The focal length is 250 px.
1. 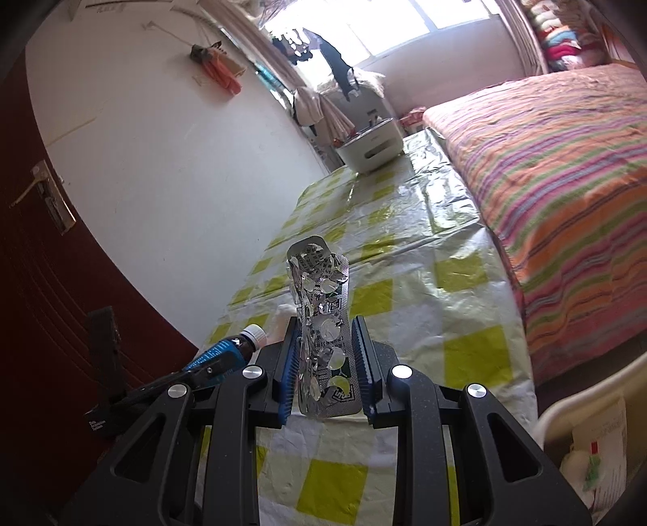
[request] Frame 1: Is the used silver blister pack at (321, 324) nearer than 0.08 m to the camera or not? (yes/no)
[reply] no
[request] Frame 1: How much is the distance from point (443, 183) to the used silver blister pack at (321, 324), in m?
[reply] 0.416 m
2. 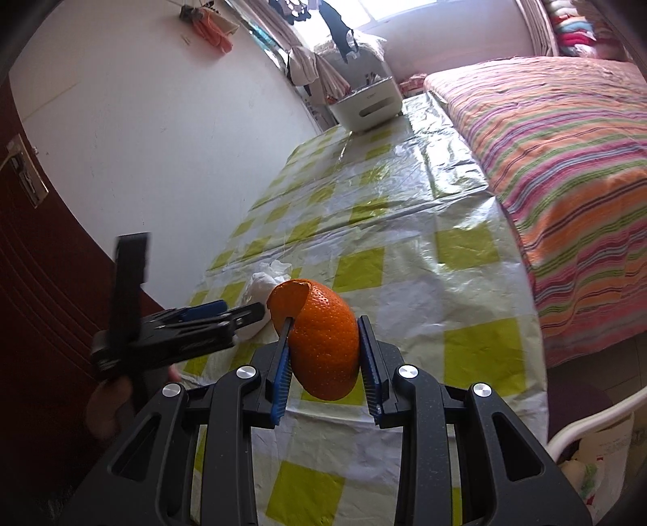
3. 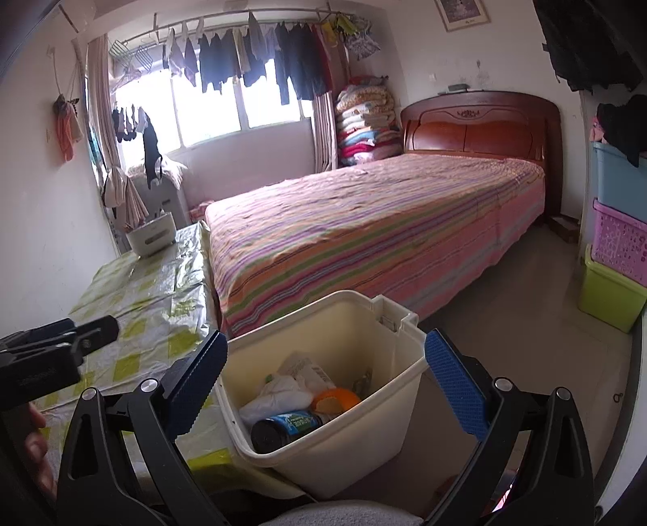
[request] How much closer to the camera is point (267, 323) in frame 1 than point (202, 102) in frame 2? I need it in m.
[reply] 0.358 m
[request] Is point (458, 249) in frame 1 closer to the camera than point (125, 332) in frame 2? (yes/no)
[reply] no
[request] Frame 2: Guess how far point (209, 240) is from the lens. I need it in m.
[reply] 0.755 m
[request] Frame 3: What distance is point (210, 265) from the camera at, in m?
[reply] 0.654 m
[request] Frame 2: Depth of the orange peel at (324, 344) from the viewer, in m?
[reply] 0.096 m
